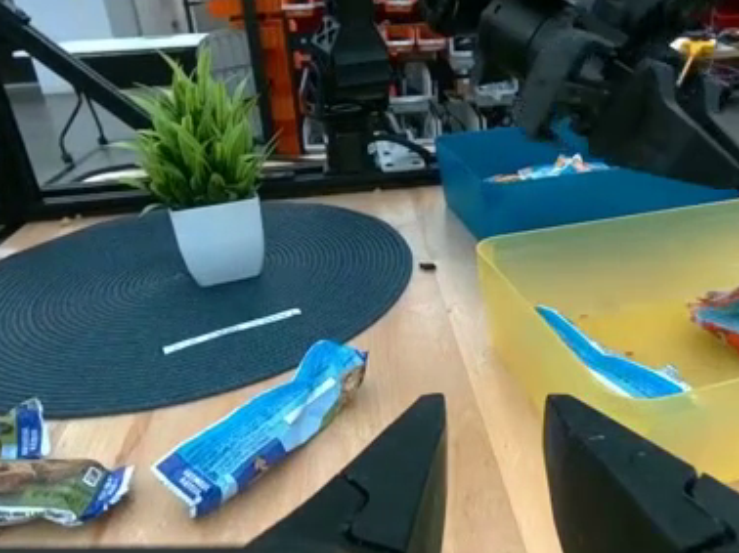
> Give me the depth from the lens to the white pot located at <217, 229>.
Around 18.7 inches.
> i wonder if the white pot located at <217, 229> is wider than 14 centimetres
no
